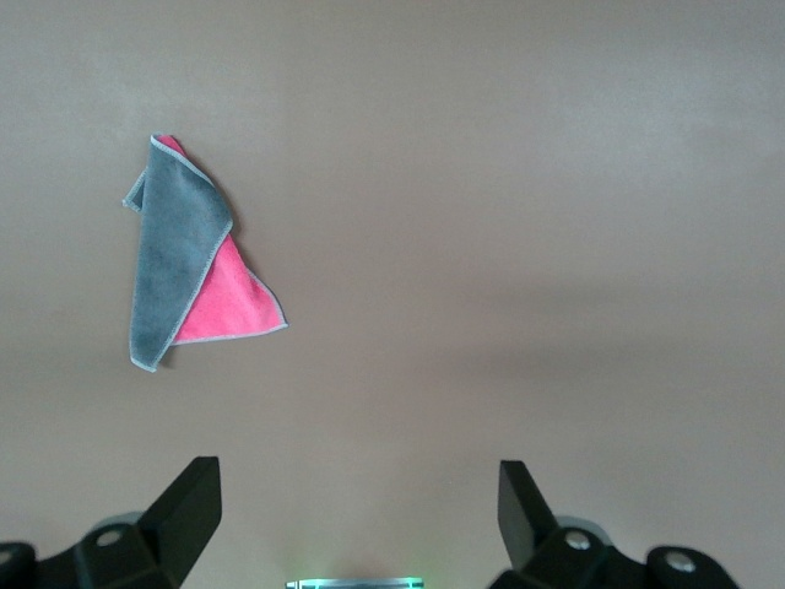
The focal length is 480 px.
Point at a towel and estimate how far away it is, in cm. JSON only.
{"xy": [198, 293], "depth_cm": 55.0}
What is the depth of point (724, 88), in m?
0.530
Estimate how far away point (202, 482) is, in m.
0.135
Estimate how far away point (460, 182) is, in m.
0.542
